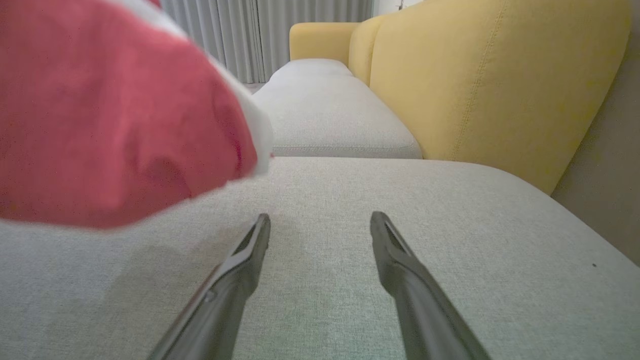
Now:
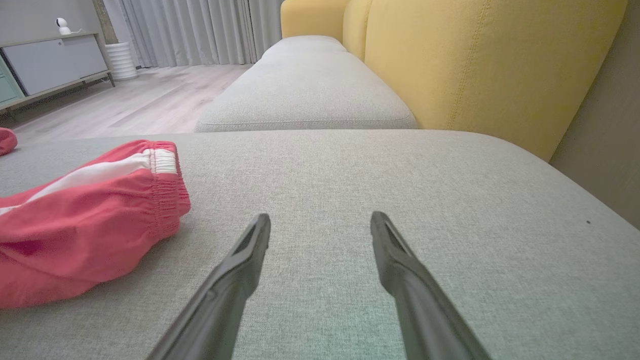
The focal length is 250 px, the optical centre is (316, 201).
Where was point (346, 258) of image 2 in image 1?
[353, 301]
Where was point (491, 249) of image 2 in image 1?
[498, 294]
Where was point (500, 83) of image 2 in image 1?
[504, 116]
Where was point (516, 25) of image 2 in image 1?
[519, 62]
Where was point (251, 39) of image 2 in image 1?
[259, 58]
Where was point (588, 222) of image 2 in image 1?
[593, 265]
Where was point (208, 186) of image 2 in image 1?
[216, 217]
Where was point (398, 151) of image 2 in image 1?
[404, 185]
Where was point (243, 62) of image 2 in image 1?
[251, 81]
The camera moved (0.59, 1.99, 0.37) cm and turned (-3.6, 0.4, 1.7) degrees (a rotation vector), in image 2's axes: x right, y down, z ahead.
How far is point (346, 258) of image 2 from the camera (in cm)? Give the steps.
Match in image 1: (353, 301)
Lens distortion: small
Without the rotation = (353, 301) rotated by (3.6, -0.4, -1.7) degrees = (353, 282)
Shift in y = 282 − 258 = 24 px
Pixels from centre = 282 − 201 = 81 px
Depth = (focal length × move down − pixels from centre × move ahead) ÷ shift = (250 × 1.99 − 81 × 0.37) ÷ 24 = (497.5 − 29.97) ÷ 24 = 467.53 ÷ 24 = 19.5 cm
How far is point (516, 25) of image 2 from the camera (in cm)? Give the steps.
Match in image 1: (519, 62)
Lens distortion: too large to triangulate
Estimated depth ≈ 42.3 cm
